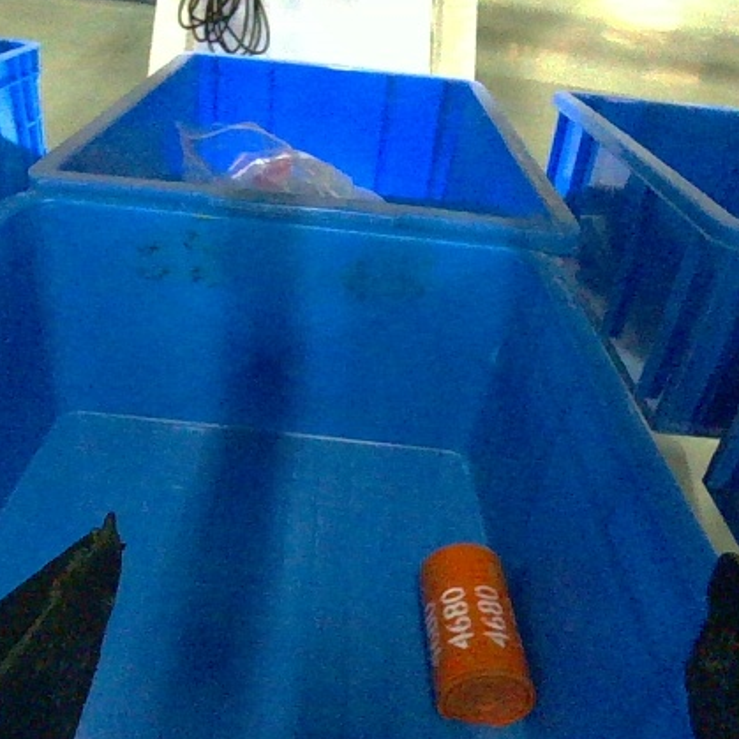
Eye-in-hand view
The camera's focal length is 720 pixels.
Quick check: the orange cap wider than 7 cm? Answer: nope
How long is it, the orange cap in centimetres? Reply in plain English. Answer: At its longest, the orange cap measures roughly 8.8 cm.
